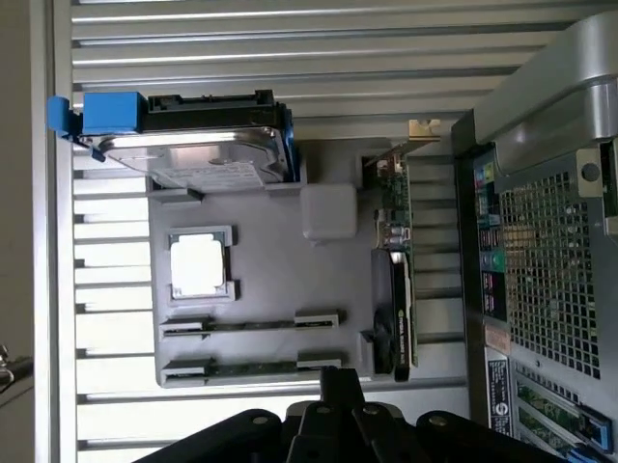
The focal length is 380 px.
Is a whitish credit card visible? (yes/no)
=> no
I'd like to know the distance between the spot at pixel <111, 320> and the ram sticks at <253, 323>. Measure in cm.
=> 12.8 cm
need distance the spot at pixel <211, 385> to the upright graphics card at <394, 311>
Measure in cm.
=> 16.3 cm
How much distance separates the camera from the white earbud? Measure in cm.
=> This photo doesn't show any white earbud.
